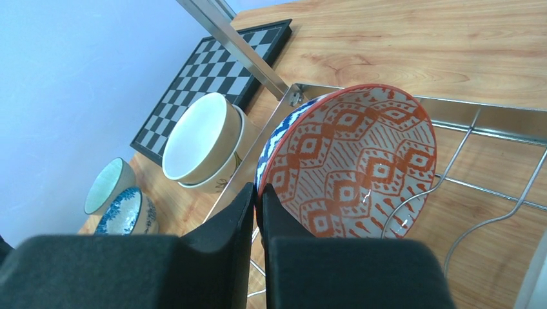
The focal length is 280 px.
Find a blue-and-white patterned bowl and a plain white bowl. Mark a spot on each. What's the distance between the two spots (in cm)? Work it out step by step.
Blue-and-white patterned bowl: pixel (280, 131), depth ≈ 13.9 cm
Plain white bowl: pixel (202, 141), depth ≈ 30.9 cm
Gap in the image plane ≈ 8.1 cm
Depth gap = 30.9 − 13.9 = 17.0 cm
Straight-line distance = √(gap in the image plane² + depth gap²) = √(8.1² + 17.0²) = 18.8 cm
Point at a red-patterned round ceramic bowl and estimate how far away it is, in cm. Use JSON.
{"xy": [352, 161], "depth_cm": 18.7}
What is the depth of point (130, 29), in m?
0.604
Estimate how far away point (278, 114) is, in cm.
27.0
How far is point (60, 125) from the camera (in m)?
0.578
